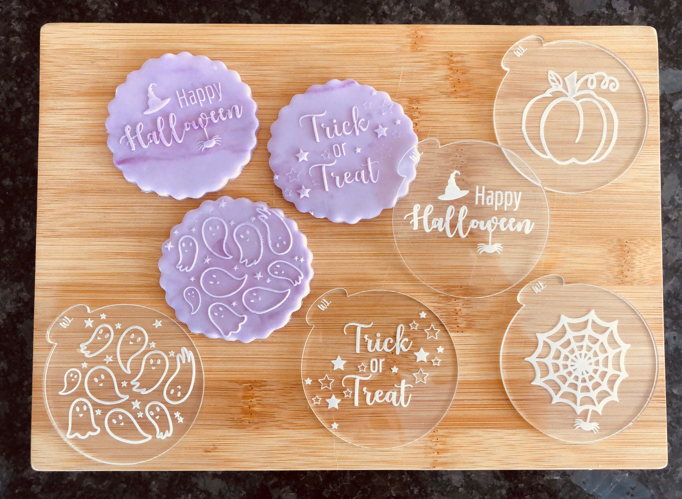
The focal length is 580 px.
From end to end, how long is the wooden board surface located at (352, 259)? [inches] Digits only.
11.0

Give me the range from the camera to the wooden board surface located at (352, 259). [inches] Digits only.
10.2

